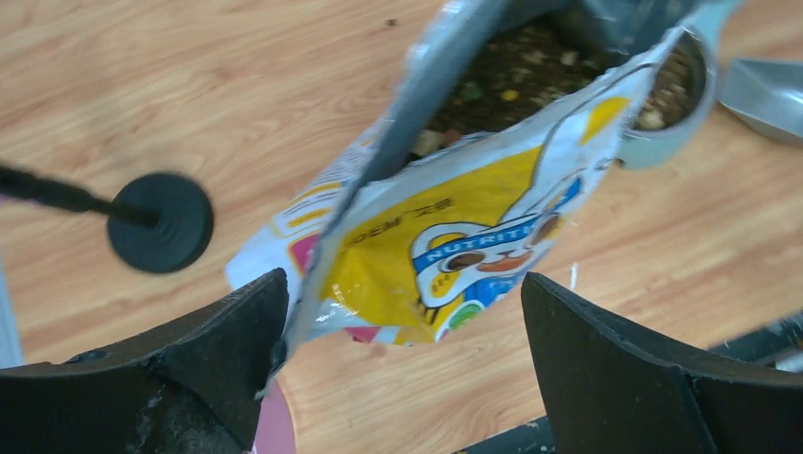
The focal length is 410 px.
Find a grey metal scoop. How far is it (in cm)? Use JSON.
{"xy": [762, 87], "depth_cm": 42.3}
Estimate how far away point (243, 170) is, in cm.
44.1
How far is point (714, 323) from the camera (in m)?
0.40
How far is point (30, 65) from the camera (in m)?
0.47
